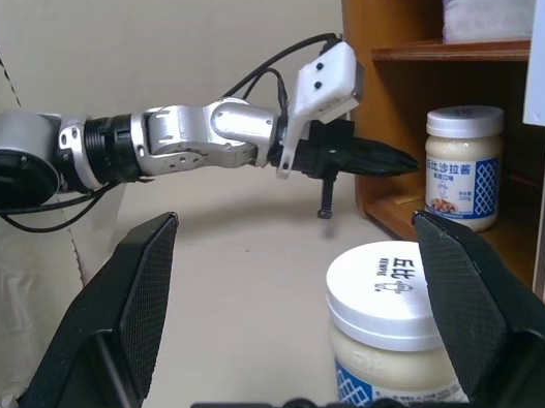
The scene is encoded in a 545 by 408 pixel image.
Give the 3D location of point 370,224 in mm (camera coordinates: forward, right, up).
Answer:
(392, 93, -20)

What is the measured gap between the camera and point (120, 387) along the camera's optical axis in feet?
0.233

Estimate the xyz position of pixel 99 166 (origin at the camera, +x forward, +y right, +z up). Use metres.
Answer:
(0.343, -0.149, 0.032)

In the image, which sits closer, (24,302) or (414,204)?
(414,204)

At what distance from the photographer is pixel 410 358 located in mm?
142

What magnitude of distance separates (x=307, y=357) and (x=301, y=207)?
226 mm

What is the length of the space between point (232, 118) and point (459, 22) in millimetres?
183

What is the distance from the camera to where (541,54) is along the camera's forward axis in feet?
0.538

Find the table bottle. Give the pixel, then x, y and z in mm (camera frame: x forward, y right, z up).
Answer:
(396, 316), at (139, 42, -39)

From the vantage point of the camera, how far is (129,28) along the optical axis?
829 millimetres

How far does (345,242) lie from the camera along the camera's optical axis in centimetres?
37.3

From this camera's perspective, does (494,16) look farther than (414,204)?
No

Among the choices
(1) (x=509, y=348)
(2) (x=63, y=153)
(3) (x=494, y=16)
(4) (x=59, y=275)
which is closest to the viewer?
(1) (x=509, y=348)

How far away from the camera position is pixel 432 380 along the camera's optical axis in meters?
0.144

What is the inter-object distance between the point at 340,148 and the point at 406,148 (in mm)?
74

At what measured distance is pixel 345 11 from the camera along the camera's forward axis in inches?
12.97

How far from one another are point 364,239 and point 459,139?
124 mm

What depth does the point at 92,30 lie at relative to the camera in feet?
2.693
